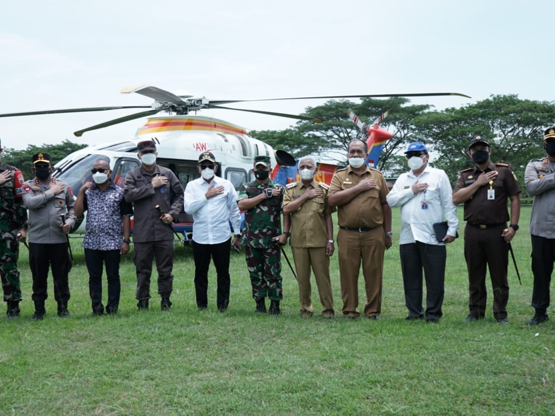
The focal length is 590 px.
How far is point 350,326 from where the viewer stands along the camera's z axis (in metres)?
5.69

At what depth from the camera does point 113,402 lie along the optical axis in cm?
370

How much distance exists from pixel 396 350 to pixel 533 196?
226cm

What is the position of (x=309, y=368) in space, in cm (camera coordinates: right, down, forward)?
(24, 120, 434)

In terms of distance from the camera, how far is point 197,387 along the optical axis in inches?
156

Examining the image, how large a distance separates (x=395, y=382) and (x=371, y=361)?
1.65 feet

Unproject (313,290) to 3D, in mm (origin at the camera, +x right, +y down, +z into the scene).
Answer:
(514, 1179, 8391)

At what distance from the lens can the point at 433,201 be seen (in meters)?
6.06

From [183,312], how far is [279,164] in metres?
7.43

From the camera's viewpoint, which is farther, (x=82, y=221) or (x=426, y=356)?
(x=82, y=221)

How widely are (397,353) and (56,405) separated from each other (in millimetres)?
2560

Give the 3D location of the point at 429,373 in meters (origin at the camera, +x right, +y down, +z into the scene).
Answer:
(1.09, 1.18, 4.15)

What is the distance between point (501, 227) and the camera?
5854mm

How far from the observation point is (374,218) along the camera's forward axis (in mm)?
6177

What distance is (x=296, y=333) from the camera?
551 cm

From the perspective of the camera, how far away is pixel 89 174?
1097 cm

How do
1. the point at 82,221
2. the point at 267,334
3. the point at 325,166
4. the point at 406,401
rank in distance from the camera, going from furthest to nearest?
1. the point at 325,166
2. the point at 82,221
3. the point at 267,334
4. the point at 406,401

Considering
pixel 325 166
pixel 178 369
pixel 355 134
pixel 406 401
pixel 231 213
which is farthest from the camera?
pixel 355 134

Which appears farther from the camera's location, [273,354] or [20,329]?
[20,329]

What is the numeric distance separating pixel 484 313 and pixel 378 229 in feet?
4.53

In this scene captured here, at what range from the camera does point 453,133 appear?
151 ft

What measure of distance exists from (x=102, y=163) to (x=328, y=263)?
2682 millimetres

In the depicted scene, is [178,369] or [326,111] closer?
[178,369]
